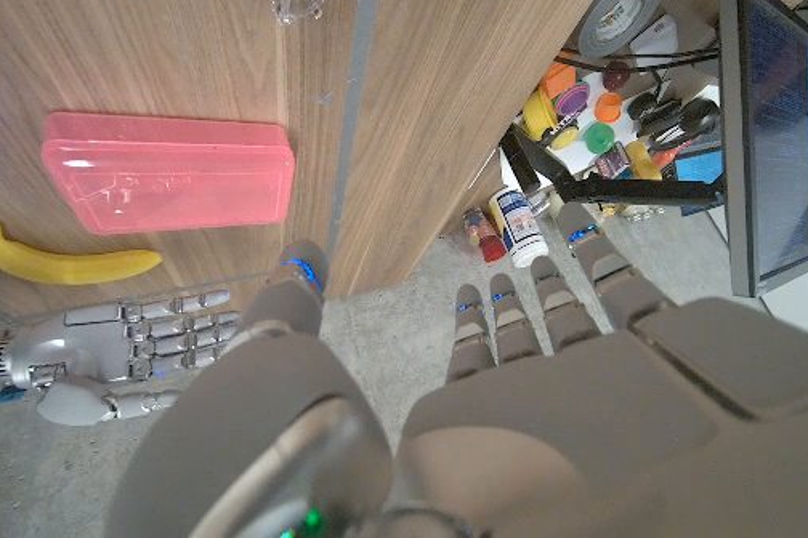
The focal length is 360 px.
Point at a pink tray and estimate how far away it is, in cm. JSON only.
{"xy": [154, 175], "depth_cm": 34.0}
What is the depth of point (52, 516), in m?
0.634
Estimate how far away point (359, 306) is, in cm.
99.9
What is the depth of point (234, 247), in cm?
59.3
